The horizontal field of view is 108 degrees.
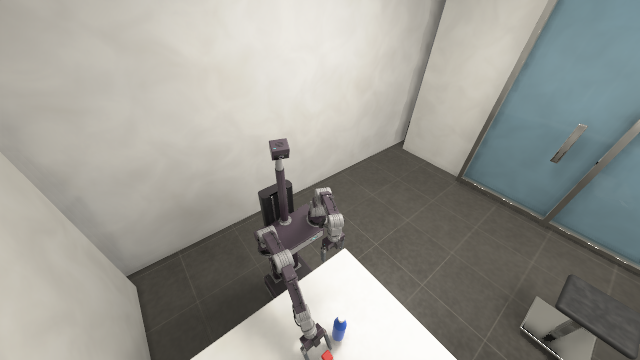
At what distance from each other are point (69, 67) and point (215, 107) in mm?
863

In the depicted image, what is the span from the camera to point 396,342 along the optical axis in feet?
3.988

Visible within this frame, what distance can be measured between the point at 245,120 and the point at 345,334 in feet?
6.336

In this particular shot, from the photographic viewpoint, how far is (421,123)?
3.837 m

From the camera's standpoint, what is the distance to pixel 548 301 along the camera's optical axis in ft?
7.373

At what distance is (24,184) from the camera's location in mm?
1331

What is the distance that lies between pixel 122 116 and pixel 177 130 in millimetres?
355

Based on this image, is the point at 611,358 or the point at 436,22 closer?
the point at 611,358

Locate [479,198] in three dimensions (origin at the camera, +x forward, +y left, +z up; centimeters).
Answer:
(333.7, -228.0, -26.4)

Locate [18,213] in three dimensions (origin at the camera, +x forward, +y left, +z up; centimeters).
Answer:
(117.4, 151.6, -16.8)

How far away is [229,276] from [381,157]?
9.718 feet

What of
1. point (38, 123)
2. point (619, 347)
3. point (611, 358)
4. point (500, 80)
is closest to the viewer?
point (38, 123)

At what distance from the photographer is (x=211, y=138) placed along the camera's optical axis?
2142 mm

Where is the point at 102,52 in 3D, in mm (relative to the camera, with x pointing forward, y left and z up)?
(1433, 1335, 783)

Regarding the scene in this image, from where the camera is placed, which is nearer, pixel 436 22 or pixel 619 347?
pixel 619 347

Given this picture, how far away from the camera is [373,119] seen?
3.584m

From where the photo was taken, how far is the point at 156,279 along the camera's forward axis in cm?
230.9

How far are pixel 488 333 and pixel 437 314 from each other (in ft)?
1.363

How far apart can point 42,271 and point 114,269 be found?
94.5 cm

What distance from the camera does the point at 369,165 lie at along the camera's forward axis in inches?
152.85

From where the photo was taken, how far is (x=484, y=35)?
2.772 metres

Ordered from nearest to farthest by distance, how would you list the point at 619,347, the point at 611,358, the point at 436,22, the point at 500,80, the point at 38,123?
the point at 38,123, the point at 619,347, the point at 611,358, the point at 500,80, the point at 436,22
